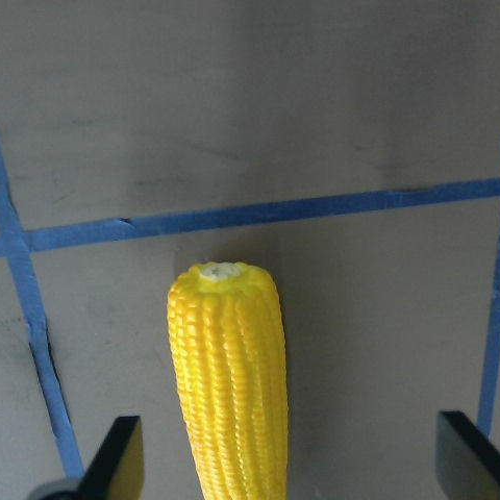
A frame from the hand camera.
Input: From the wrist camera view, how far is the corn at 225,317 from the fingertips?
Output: 5.4 centimetres away.
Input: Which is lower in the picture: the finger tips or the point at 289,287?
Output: The finger tips are lower in the picture.
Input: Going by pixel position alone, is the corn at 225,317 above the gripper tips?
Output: Yes.
